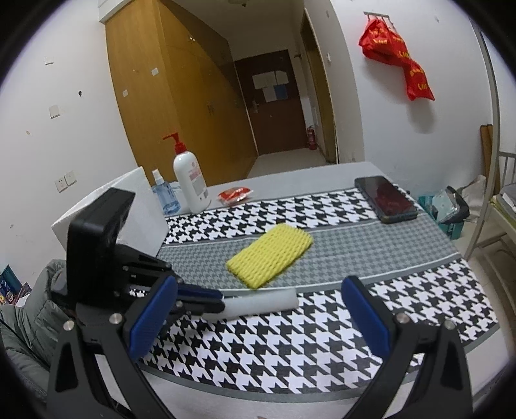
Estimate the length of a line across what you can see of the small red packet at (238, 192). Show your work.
Real span ~ 7.3 cm
Edges: (220, 201), (249, 188)
Apparent span = sqrt((249 - 220)**2 + (201 - 188)**2) = 32 px
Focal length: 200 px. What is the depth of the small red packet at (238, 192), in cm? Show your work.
Distance from the camera = focal length * real span / apparent span = 200 * 7.3 / 32 = 45.6 cm
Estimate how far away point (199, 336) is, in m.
0.188
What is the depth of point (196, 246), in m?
0.345
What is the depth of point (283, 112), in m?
3.349
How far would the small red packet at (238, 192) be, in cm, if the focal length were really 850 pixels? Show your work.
Distance from the camera = focal length * real span / apparent span = 850 * 7.3 / 32 = 193.9 cm
